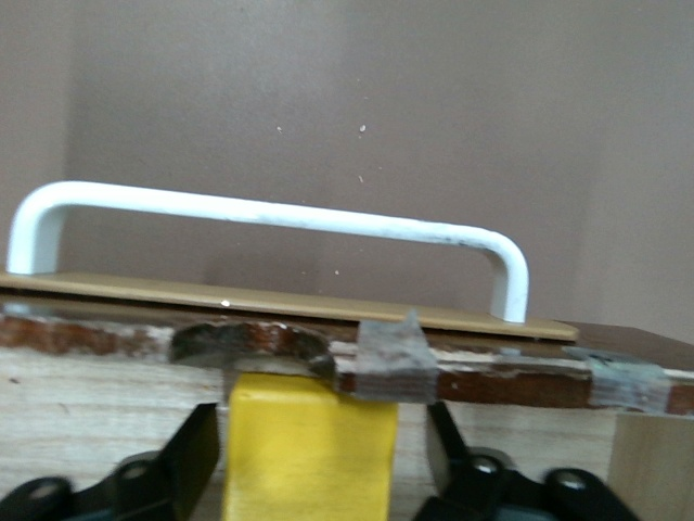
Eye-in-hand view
Q1. For alignment with the handle at pixel (271, 217), is a left correction of the hand required? (Y/N)
A1. Y.

Q2. Give the straight-line distance between the block at pixel (309, 445) and the tool tip. Report lengths in mm. Tell me briefly.
A2. The gap from the gripper tips to the block at pixel (309, 445) is around 43 mm.

